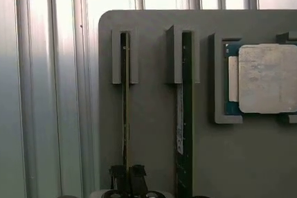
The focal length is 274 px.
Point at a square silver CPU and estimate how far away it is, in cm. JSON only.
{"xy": [268, 79], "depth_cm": 16.6}
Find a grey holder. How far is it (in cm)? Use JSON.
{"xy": [154, 134], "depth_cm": 18.0}
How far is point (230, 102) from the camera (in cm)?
16.9
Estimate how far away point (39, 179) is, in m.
0.19
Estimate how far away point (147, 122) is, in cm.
18.0
